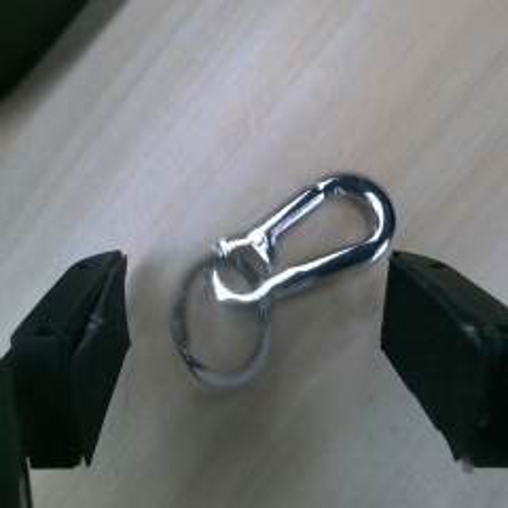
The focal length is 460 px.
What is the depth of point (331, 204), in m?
0.12
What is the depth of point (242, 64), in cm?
12.0
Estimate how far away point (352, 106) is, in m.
0.12
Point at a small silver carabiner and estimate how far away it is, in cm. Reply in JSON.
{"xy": [250, 248], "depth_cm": 11.8}
